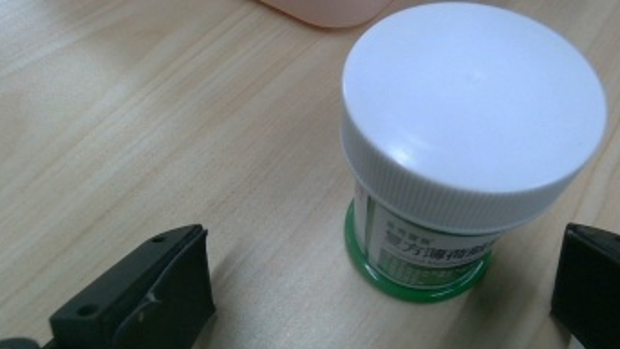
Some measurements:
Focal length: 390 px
The camera's distance to the small can comes out to 5.9 centimeters.
The width of the small can is 3.9 centimeters.
At full length, the small can measures close to 6.4 centimeters.
